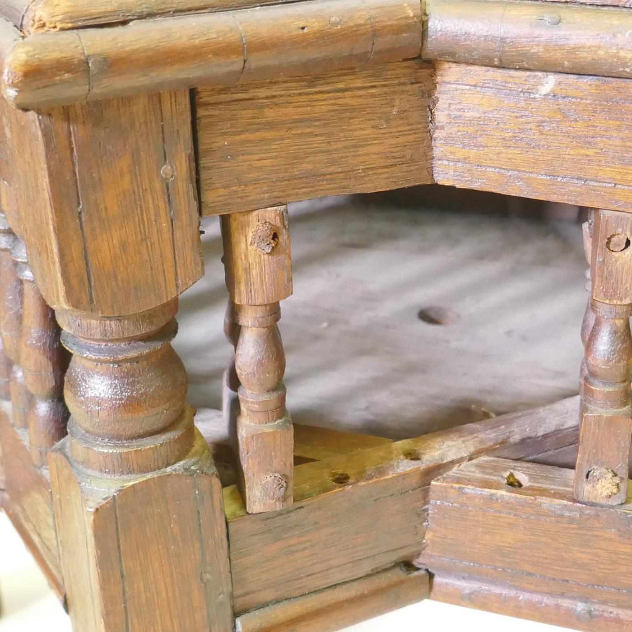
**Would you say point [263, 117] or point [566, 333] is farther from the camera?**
Point [566, 333].

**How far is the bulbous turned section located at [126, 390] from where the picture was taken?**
0.551 m.

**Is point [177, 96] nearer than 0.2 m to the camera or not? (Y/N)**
N.

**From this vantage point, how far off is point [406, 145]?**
0.559 m.

